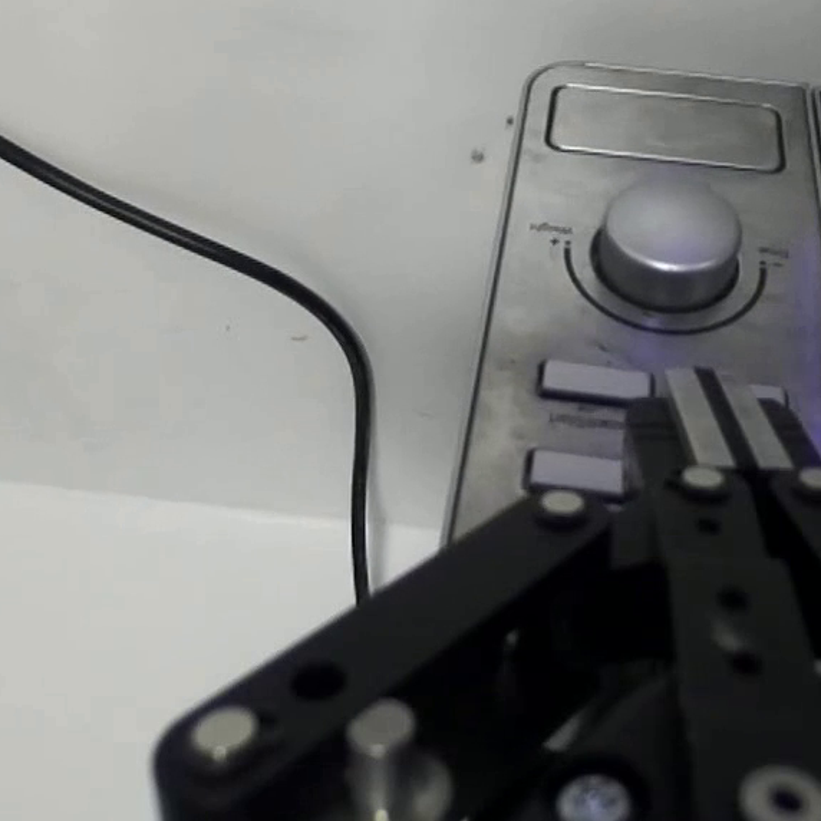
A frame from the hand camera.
Estimate the distance that separates the round knob at (671, 236) and the button at (587, 383). Answer in a sentence. -> I get 40 mm.
Need depth of the round knob from the camera. Tell me briefly. -> Somewhere near 212 mm.
How wide does the round knob measure? Tell me briefly. -> Maybe 30 mm.
The button at (587, 383) is how far from the camera? Answer in a sentence. -> It's 197 mm away.
